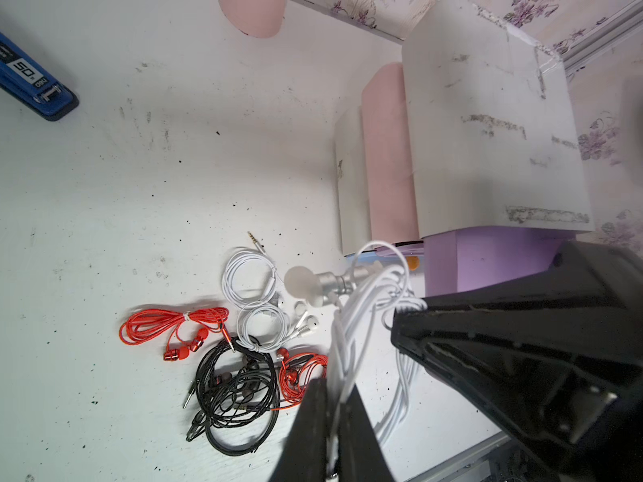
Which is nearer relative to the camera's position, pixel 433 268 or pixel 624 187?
pixel 433 268

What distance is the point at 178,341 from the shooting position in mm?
300

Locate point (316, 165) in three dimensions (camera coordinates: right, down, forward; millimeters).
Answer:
(-7, -107, 408)

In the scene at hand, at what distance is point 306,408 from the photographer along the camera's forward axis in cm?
7.9

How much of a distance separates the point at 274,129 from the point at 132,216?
206mm

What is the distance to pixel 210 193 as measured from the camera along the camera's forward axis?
340 millimetres

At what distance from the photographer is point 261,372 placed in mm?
318

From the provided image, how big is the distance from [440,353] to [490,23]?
27.6cm

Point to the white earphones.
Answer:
(353, 317)

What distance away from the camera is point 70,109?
29.3 cm

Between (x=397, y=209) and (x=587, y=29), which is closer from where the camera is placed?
(x=397, y=209)

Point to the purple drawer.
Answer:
(487, 258)

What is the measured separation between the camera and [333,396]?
0.088 meters

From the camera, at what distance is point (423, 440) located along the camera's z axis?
1.309ft

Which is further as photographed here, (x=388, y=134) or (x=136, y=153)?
(x=136, y=153)

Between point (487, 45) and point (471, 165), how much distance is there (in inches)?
4.29

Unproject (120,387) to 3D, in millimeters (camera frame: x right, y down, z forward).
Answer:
(-195, 134, 274)

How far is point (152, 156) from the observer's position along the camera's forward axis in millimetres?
321

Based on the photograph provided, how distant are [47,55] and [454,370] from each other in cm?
45.8
